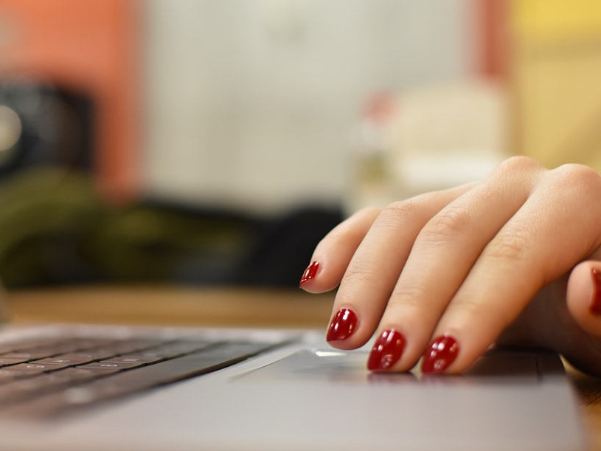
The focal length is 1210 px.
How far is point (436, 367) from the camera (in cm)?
35.4
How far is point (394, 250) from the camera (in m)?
0.38
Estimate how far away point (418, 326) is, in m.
0.36
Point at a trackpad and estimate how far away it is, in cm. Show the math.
Pixel: (359, 373)
Endpoints: (240, 378), (554, 356)
Apparent span = sqrt((554 - 240)^2 + (378 - 356)^2) = 315 px
Actual span ≈ 9.5 cm
Depth = focal length * actual span / apparent span = 1210 * 9.5 / 315 = 36.5 cm
